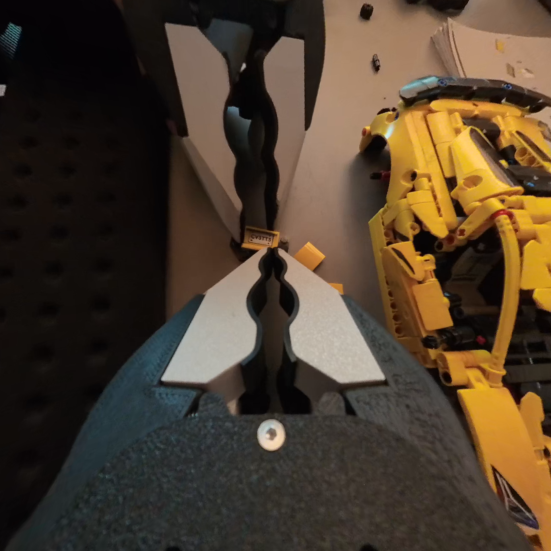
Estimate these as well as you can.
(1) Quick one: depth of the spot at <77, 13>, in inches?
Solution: Roughly 6.5 in.
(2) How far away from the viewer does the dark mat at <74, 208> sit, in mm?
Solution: Roughly 135 mm.
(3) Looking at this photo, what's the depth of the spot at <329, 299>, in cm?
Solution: Roughly 9.3 cm.
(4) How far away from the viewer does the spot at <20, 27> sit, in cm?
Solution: Roughly 16.2 cm.
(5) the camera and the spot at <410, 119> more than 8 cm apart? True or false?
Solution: True.
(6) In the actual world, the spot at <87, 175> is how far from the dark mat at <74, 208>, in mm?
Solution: Roughly 24 mm.
